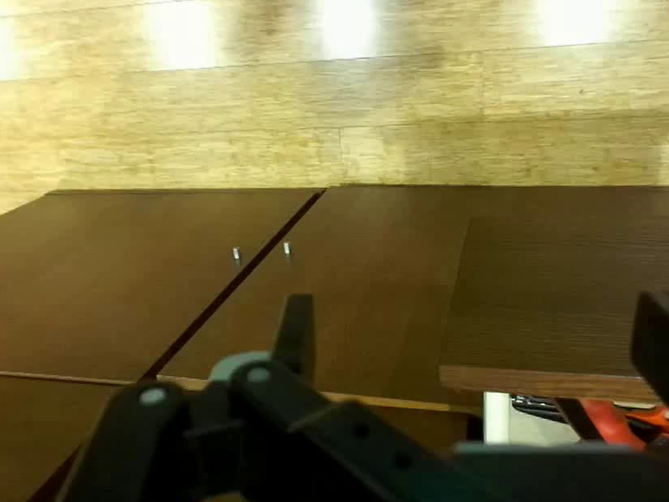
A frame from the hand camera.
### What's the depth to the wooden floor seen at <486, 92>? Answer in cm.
approximately 116.1 cm

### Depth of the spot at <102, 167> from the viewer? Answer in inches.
approximately 58.0 in

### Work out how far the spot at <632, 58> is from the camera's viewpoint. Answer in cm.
approximately 106.9 cm

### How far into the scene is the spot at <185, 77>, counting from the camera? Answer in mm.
approximately 1321 mm

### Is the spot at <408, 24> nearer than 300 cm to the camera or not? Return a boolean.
true

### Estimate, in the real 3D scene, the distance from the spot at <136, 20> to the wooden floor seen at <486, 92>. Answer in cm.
approximately 76.3 cm

